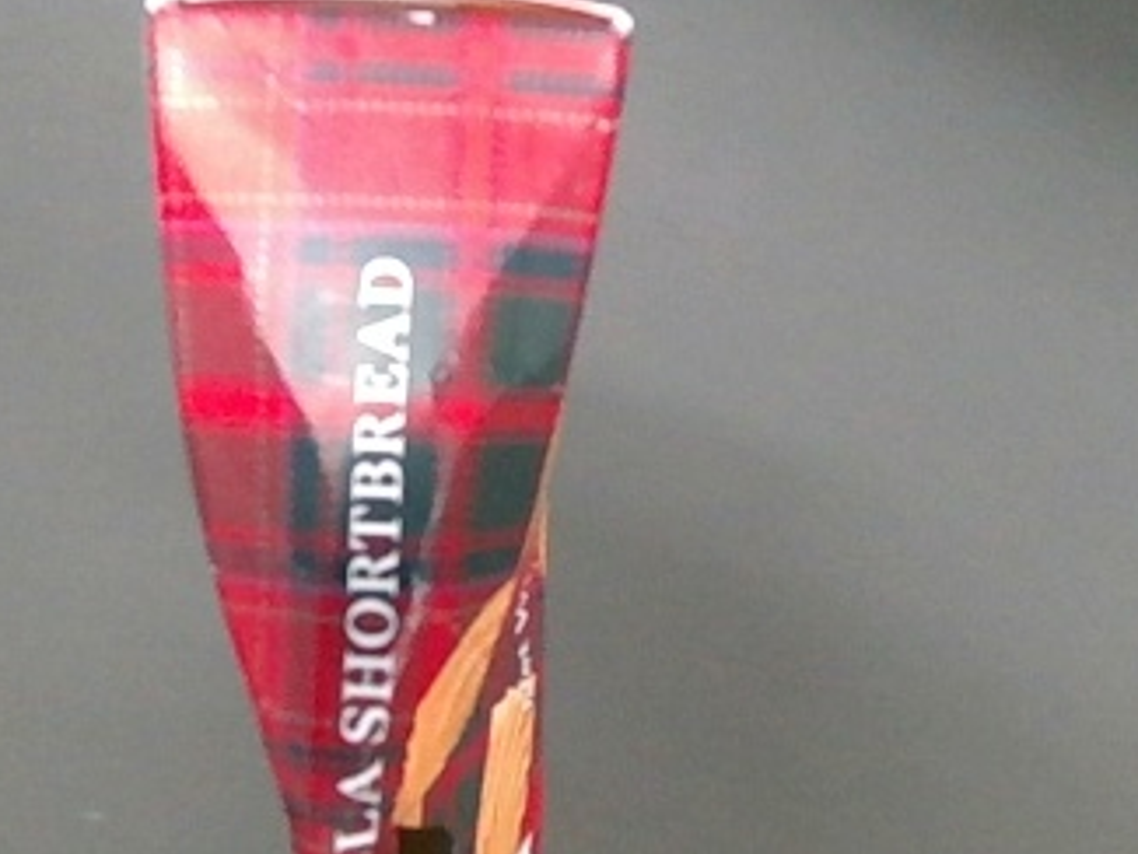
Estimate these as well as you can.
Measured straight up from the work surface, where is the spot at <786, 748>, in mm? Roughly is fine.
0 mm
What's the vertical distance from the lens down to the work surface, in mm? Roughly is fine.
593 mm
